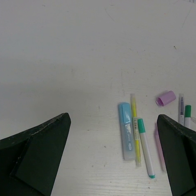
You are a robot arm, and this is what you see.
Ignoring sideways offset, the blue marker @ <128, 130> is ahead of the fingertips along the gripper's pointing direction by 78 millimeters.
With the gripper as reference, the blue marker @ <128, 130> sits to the right.
